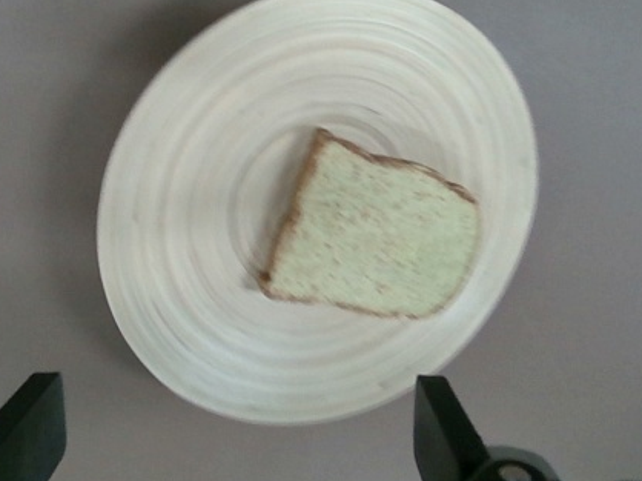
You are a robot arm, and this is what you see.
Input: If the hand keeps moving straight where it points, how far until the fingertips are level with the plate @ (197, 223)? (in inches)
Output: 8.8 in
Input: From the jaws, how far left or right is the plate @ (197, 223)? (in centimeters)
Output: 4.1 cm left
